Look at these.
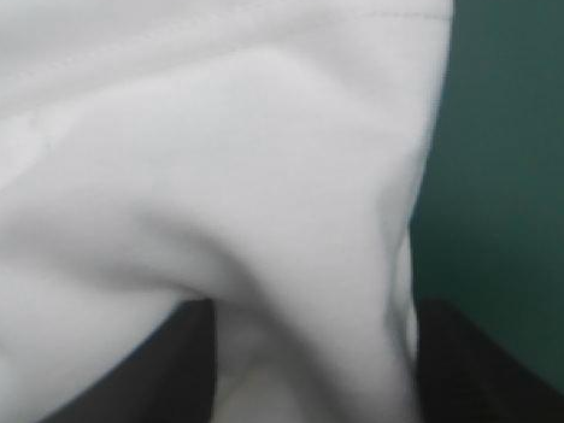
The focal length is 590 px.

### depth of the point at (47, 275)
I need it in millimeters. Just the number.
126

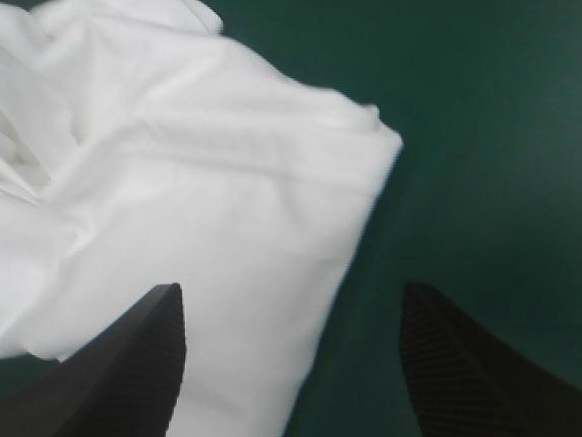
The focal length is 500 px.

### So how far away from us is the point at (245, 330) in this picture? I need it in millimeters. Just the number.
224

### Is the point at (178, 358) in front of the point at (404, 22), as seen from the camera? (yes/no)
yes

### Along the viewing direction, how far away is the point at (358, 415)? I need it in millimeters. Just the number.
215

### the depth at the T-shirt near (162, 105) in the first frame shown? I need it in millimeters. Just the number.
129

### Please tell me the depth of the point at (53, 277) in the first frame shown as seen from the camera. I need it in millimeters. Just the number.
126

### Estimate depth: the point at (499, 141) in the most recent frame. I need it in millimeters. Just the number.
186

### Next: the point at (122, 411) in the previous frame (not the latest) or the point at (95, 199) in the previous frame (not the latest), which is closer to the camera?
point at (122, 411) in the previous frame (not the latest)

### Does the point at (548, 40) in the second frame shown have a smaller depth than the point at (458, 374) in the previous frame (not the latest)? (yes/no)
no

